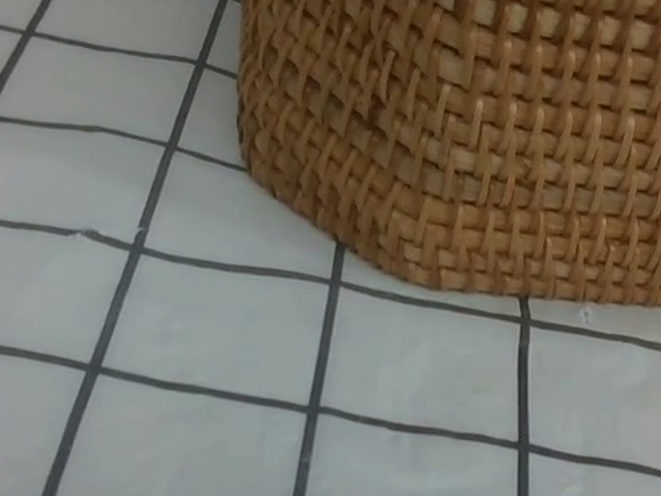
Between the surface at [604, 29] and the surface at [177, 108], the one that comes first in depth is the surface at [604, 29].
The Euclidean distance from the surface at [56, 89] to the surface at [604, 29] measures 151 mm.
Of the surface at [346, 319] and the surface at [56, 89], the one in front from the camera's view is the surface at [346, 319].
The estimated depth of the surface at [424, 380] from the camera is 275 mm.
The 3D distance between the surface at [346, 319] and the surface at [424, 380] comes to 25 mm.
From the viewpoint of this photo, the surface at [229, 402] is 261 mm away.
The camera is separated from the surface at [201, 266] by 291 mm.
